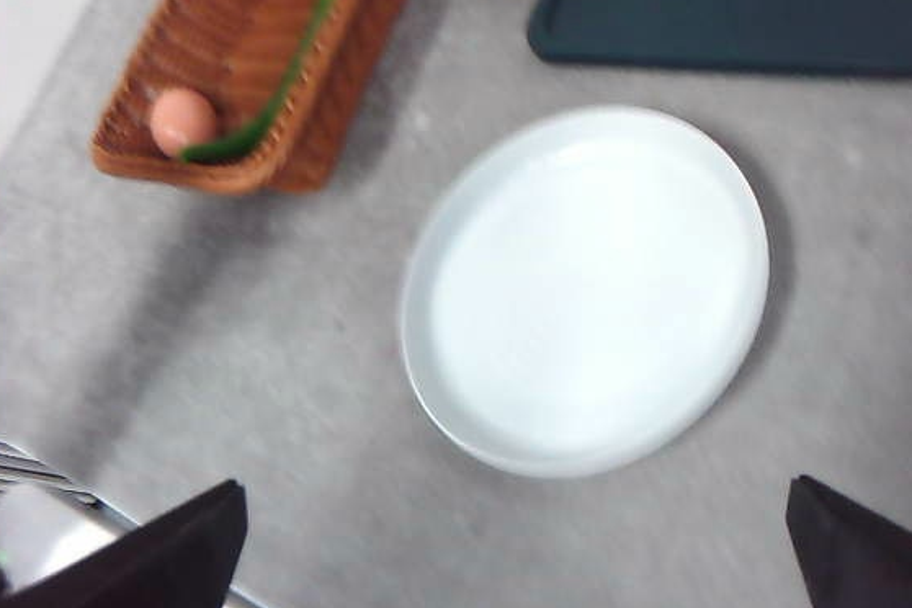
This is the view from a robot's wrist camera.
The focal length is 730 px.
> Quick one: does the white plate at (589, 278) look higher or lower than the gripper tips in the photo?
higher
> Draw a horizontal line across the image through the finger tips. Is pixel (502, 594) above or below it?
below
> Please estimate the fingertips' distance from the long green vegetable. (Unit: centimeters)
41.3 centimeters
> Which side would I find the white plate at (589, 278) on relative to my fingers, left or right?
right
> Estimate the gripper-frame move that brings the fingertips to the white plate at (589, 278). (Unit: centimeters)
right 3.5 centimeters, down 3.7 centimeters, forward 24.0 centimeters
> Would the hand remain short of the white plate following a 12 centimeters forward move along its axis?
yes
